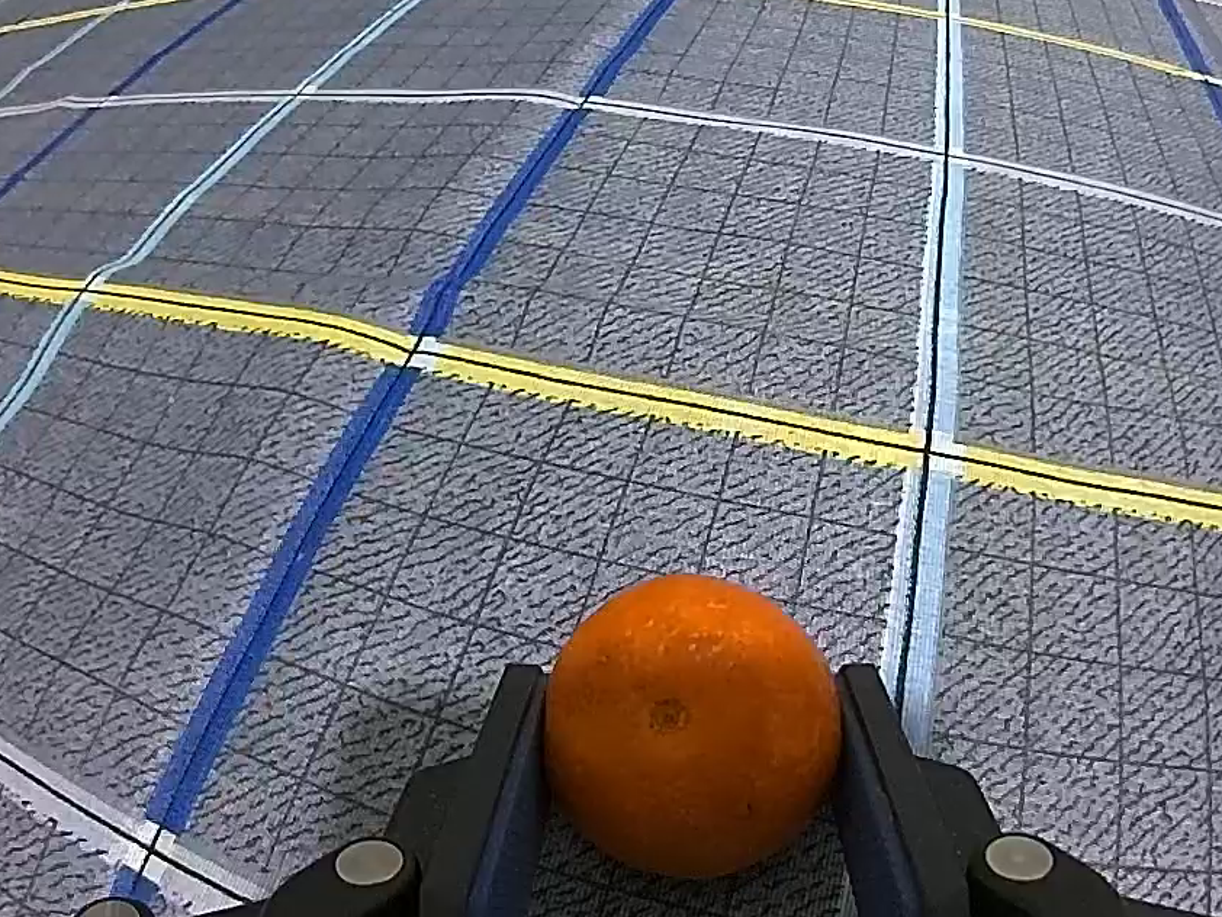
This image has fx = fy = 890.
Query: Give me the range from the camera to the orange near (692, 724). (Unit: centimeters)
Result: 9.7 cm
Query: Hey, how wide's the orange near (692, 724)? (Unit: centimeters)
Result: 3.5 cm
